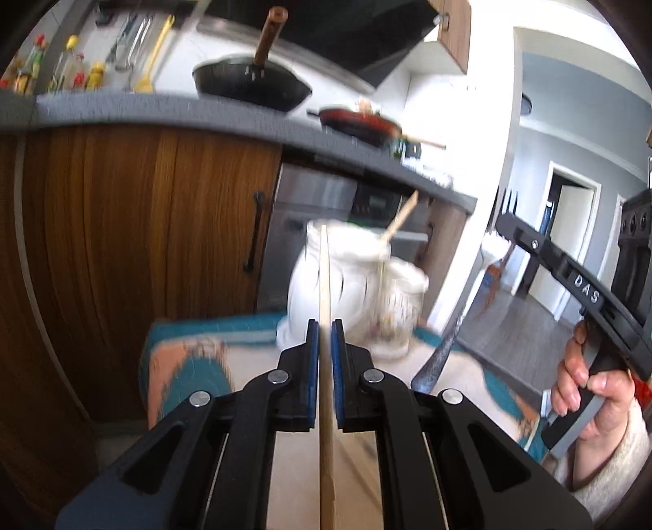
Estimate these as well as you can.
**What's the camera depth reading for point 256,164?**
Roughly 39.4 centimetres.

**distance from camera to point 437,243?**
Roughly 96.6 centimetres.

**Please compare point 337,89 and point 242,251 and say which is nearer to the camera.**
Point 242,251.

**Straight-line distance, point 523,194 to point 276,400?**
Roughly 395.9 centimetres.

**How far is point 523,194 from me, looking through this camera?**
Roughly 258.8 centimetres.

**Please give distance of point 242,251 from point 337,89.**
Roughly 100.8 centimetres.

**Tell me the distance from the viewpoint to point 129,217.**
Roughly 29.4 centimetres.

